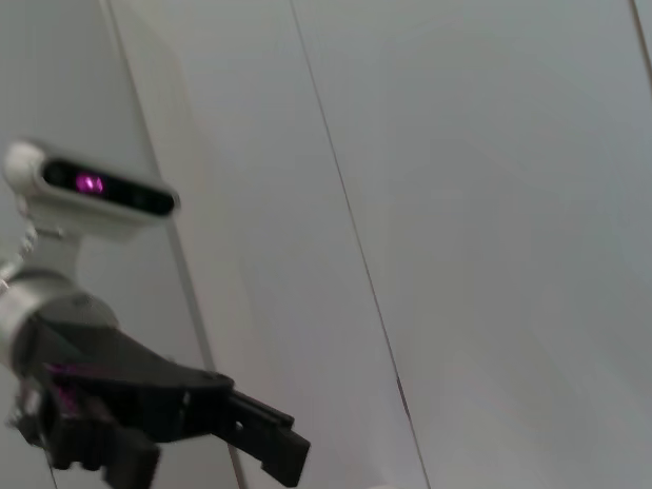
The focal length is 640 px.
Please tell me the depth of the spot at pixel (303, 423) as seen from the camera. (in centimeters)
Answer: 97.8
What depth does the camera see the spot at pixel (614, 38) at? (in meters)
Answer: 0.375
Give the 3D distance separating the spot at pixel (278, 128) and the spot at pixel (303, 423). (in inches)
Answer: 18.1
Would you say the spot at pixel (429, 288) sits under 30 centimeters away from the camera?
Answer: No.
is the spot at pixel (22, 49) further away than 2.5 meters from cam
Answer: No.
